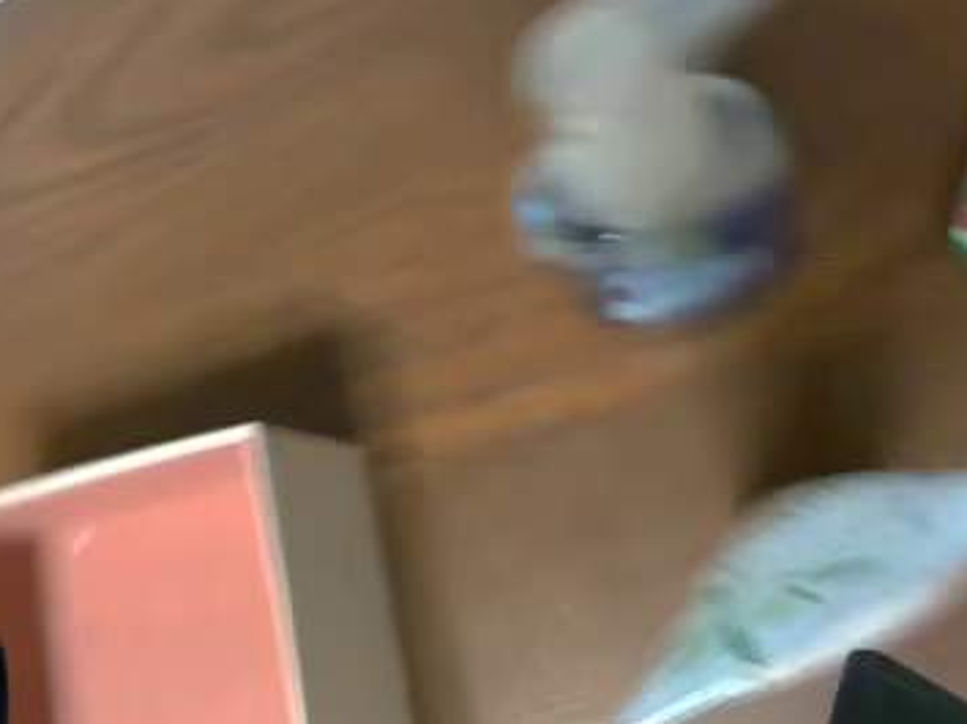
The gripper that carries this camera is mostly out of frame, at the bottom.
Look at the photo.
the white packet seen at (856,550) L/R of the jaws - Right
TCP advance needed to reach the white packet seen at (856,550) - 5.0 centimetres
